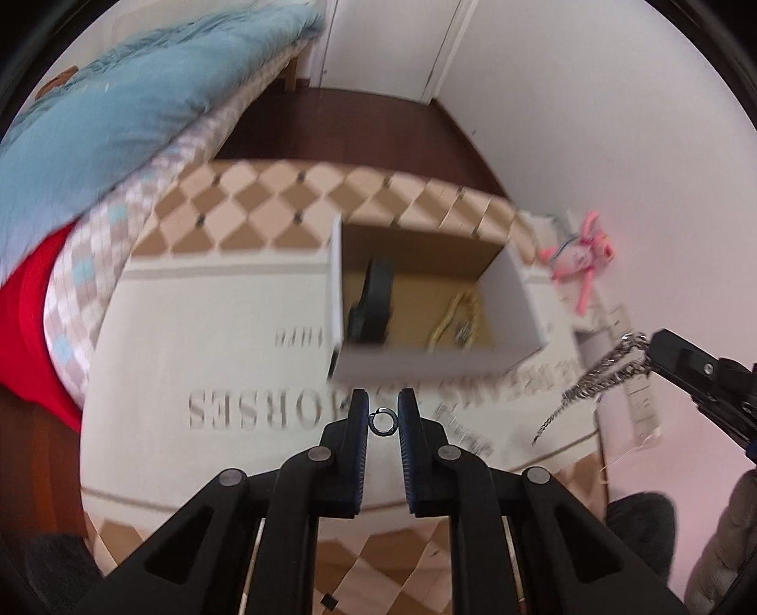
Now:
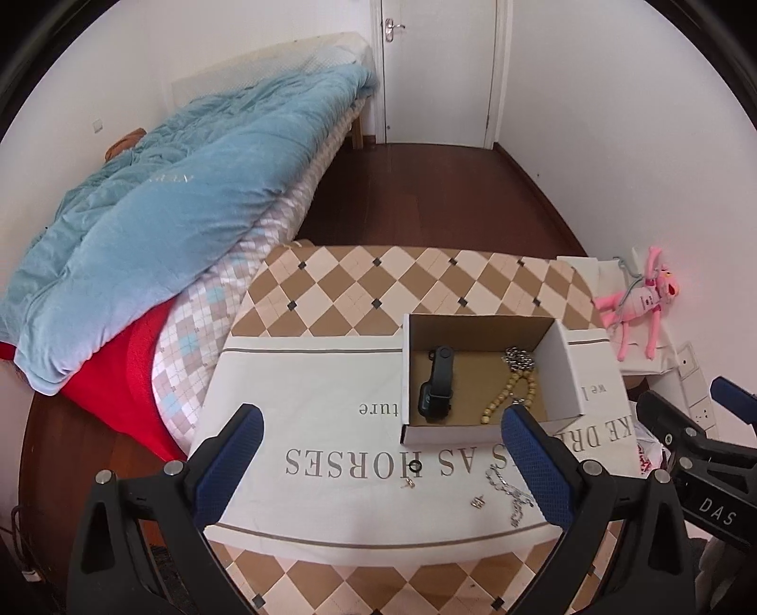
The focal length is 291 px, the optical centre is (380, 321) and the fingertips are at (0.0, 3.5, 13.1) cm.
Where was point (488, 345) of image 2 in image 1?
[429, 267]
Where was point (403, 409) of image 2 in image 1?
[333, 330]
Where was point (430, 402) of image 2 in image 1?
[365, 322]
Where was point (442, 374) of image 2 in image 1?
[379, 287]
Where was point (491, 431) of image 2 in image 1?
[438, 361]
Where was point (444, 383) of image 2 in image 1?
[382, 298]
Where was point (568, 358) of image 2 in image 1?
[522, 285]
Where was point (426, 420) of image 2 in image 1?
[358, 350]
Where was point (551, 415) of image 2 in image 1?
[502, 348]
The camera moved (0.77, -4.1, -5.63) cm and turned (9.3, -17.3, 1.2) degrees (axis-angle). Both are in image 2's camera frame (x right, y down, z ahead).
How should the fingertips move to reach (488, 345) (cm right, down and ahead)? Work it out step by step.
Match in image 1: (429, 267)
Lens distortion: too large to triangulate
Estimated depth ≈ 33.6 cm
Right of the camera ≈ 13.1 cm
Down from the camera ≈ 2.9 cm
From the fingertips = (right, down, depth) − fingertips = (13.1, 2.9, 33.6) − (0.0, 3.5, 13.1) = (13.1, -0.6, 20.5) cm
Is that point where the fingertips would close? no
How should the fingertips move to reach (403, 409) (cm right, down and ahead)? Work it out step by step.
Match in image 1: (333, 330)
Lens distortion: too large to triangulate
Estimated depth ≈ 23.6 cm
Right of the camera ≈ 1.9 cm
Down from the camera ≈ 7.4 cm
From the fingertips = (right, down, depth) − fingertips = (1.9, 7.4, 23.6) − (0.0, 3.5, 13.1) = (1.9, 3.9, 10.5) cm
Is that point where the fingertips would close? no
